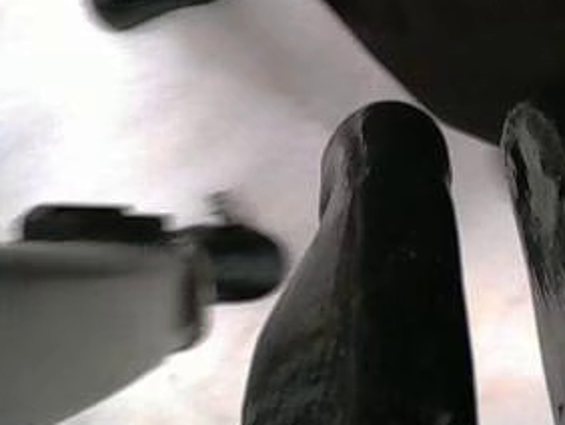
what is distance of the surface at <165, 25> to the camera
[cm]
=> It's roughly 76.8 cm from the lens.
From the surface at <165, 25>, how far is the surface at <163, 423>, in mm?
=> Around 364 mm, point to point.
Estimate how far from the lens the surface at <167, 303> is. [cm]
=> 38.5 cm or so.
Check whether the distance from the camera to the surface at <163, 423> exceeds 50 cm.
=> Yep
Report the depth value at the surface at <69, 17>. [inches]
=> Roughly 30.8 in.
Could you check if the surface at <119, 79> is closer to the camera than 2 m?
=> Yep
